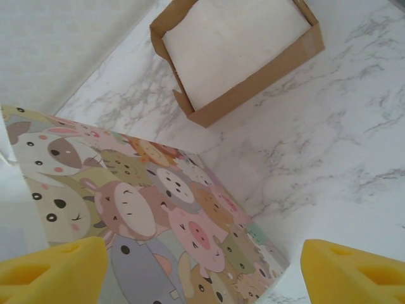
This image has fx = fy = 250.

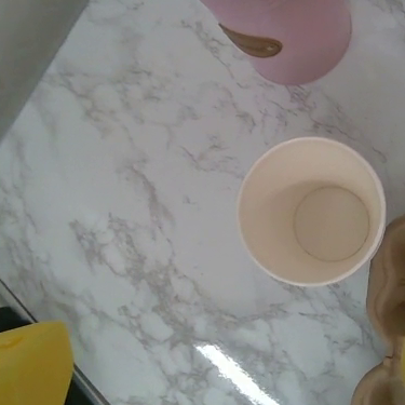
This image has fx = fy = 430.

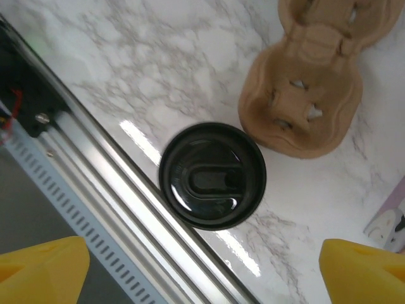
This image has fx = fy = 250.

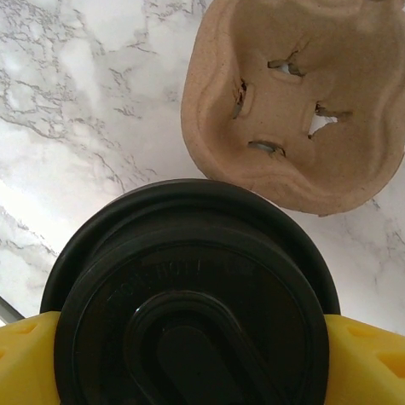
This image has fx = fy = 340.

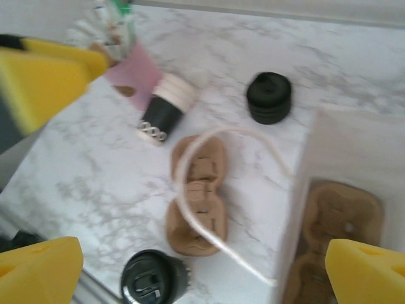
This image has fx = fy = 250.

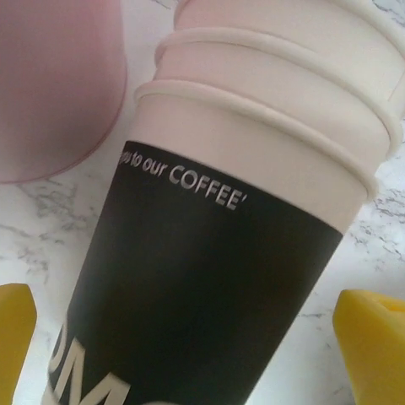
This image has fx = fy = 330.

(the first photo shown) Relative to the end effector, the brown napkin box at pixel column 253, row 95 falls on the right.
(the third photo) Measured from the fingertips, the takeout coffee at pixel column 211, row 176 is 4 in away.
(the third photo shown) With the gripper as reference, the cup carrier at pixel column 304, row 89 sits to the right.
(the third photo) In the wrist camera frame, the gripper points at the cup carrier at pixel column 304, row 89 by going up.
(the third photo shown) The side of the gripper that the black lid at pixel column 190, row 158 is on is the left.
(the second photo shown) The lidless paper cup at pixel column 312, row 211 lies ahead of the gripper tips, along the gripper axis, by 10 in.
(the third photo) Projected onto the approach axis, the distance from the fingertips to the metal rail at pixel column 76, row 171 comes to 9 in.
